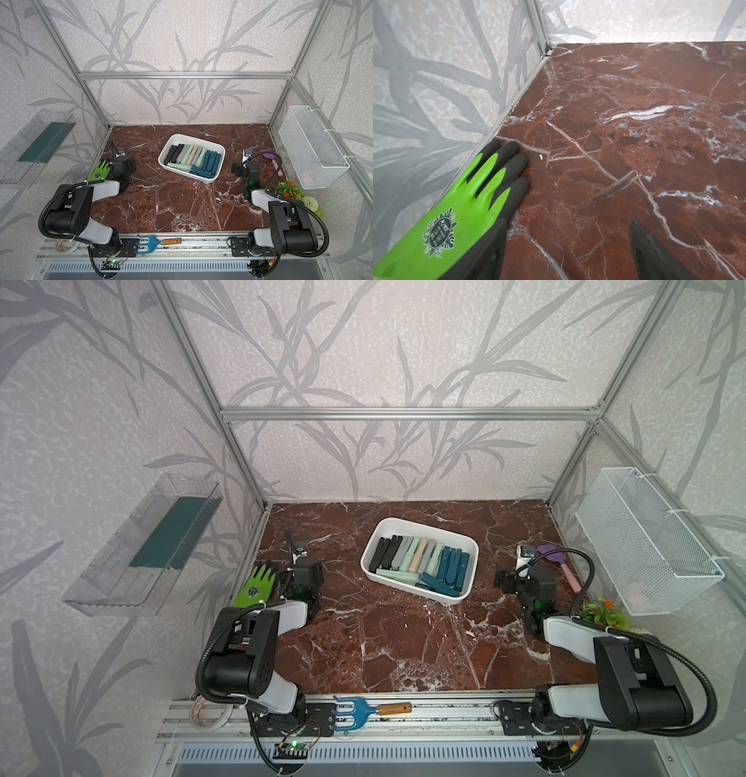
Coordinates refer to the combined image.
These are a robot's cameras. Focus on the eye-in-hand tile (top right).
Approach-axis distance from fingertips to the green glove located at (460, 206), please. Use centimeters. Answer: 6.8 centimeters or so.
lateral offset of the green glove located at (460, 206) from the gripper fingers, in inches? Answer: 4.9 inches to the left.
